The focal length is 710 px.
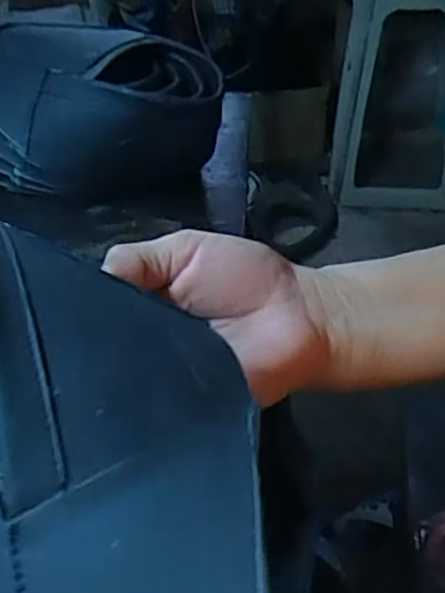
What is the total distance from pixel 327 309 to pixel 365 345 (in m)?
0.023

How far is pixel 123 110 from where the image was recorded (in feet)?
1.819

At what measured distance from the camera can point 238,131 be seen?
70.3 centimetres

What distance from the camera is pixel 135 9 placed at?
1.790 meters

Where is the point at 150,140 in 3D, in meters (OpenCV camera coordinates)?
(-0.059, -0.127, 0.573)

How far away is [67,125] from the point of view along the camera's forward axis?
56.9 cm

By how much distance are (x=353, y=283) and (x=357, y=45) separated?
1.413 m

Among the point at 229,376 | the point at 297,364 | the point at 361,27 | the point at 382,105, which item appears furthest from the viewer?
the point at 382,105

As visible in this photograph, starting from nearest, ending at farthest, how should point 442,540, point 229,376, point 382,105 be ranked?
1. point 229,376
2. point 442,540
3. point 382,105

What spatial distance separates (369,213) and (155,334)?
1660 mm

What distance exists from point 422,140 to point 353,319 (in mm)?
1811

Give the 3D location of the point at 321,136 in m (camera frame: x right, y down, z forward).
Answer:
(0.272, -0.440, 1.971)

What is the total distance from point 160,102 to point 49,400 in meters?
0.401

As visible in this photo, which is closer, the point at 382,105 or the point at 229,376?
the point at 229,376

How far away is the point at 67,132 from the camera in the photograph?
0.569 m

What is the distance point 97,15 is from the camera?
5.652 feet

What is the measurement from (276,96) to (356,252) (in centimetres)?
45.7

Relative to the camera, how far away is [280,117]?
6.221 ft

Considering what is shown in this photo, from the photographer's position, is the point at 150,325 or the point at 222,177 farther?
the point at 222,177

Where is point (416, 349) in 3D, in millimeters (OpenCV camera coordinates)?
(87, 24, 324)

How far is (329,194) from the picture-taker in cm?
185.7

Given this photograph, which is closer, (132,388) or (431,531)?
(132,388)

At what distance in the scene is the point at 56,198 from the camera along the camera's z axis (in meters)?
0.615
